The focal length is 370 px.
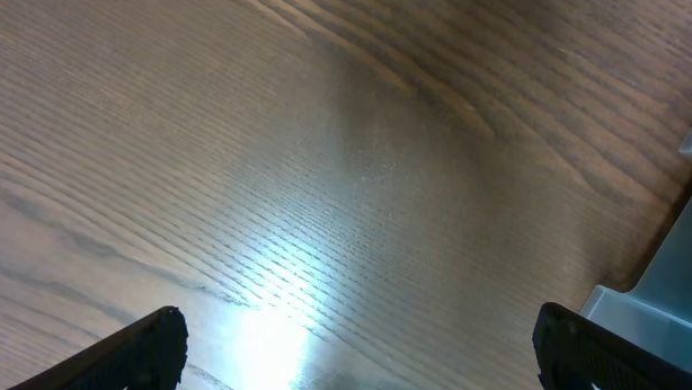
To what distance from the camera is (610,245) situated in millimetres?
249

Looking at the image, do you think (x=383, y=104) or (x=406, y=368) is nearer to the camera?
(x=383, y=104)

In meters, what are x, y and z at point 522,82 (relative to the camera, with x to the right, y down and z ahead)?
(0.116, -0.074, 0.238)

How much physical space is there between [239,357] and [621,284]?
0.279 m

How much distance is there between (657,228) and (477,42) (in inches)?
7.02

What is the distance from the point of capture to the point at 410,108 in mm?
244

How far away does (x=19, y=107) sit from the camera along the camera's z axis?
10.05 inches

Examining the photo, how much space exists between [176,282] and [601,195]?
305 mm

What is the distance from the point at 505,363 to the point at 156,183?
28.1cm

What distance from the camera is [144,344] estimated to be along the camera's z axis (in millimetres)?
82

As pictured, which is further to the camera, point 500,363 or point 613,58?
point 500,363

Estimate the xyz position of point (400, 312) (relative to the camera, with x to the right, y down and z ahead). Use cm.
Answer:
(3.9, 8.4, 26.1)

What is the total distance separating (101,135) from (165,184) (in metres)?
0.055

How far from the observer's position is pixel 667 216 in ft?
0.803

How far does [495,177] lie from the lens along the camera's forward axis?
24.7 cm

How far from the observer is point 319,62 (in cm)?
24.3

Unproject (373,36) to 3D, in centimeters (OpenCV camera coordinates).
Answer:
(1.8, -10.4, 23.9)

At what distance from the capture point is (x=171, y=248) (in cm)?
26.3

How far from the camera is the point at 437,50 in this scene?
238 millimetres

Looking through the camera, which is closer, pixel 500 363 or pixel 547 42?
pixel 547 42

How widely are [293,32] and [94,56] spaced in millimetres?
137
